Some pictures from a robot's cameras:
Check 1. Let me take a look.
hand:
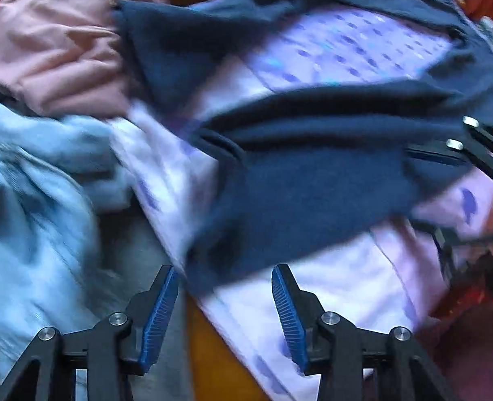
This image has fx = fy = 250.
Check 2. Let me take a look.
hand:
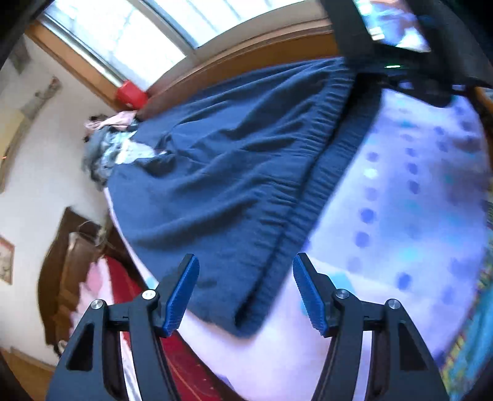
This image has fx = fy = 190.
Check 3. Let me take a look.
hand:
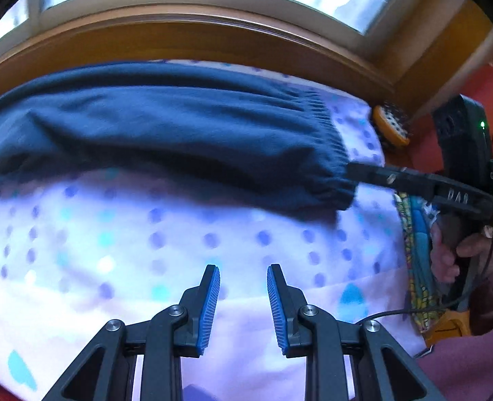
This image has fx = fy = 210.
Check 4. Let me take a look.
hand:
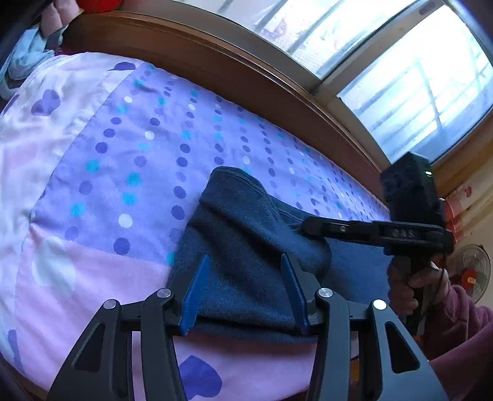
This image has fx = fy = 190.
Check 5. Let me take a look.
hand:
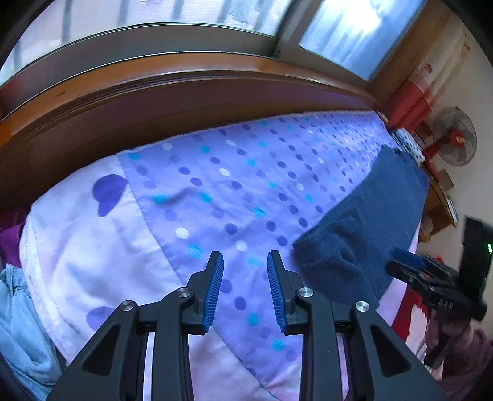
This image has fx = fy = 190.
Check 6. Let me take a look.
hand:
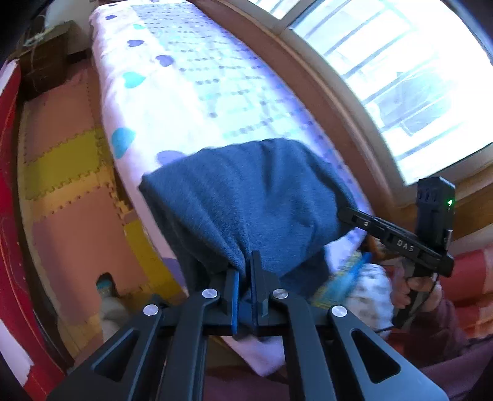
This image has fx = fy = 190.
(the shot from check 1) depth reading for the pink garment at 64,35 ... 0.110m
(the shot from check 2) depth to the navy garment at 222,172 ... 0.215m
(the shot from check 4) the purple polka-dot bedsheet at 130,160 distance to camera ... 0.143m
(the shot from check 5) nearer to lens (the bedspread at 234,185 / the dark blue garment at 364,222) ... the bedspread
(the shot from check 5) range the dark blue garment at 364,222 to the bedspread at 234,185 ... 0.219m
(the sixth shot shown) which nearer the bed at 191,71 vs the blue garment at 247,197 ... the blue garment
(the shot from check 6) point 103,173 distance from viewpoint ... 0.736m
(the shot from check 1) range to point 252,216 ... 0.155m
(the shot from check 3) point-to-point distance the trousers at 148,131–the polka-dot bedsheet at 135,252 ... 0.089m
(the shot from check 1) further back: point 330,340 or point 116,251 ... point 116,251
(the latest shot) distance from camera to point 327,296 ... 0.246m
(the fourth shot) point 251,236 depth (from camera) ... 0.153m
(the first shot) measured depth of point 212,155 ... 0.159m
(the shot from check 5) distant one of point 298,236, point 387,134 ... point 387,134
